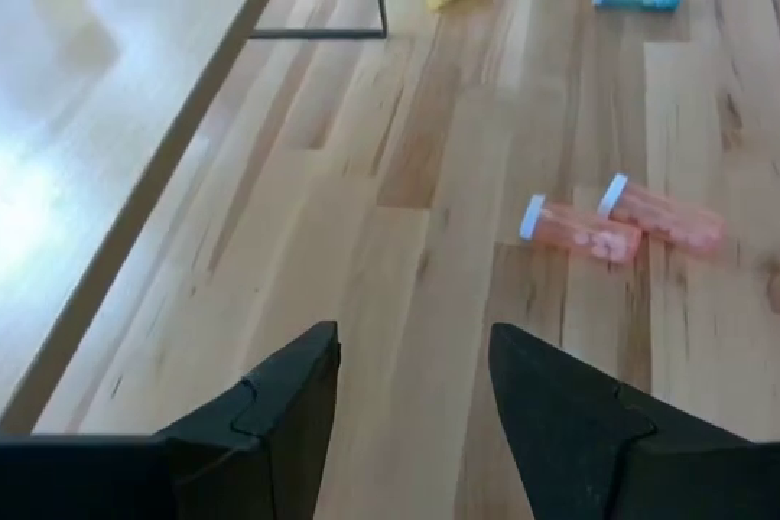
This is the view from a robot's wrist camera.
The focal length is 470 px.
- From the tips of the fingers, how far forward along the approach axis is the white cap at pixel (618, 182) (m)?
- 0.169 m ahead.
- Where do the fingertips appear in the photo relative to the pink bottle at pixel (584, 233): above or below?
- The fingertips appear below the pink bottle at pixel (584, 233) in the photo.
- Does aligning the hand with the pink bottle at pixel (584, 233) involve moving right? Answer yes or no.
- yes
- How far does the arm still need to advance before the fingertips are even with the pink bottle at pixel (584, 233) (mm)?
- It's 171 mm.
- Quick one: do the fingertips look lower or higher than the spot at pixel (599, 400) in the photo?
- In the photo, the fingertips appear higher than the spot at pixel (599, 400).
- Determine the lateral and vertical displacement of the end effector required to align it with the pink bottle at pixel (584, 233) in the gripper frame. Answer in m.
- Move 0.110 m right and 0.022 m down.
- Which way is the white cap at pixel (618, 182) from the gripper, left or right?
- My answer: right.
